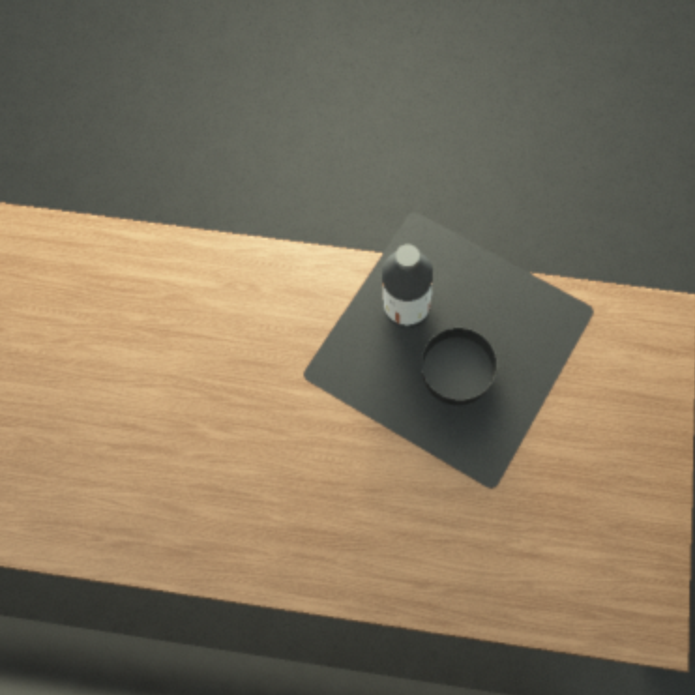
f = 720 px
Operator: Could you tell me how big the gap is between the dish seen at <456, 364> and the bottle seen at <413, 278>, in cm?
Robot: ~3.8 cm
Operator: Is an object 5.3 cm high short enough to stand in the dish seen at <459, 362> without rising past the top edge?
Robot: no
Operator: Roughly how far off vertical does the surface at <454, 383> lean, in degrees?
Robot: ~90°
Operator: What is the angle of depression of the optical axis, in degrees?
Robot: ~71°
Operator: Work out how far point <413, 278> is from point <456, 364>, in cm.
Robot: ~17.0 cm
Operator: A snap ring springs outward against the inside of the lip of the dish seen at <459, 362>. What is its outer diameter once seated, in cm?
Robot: ~10.5 cm
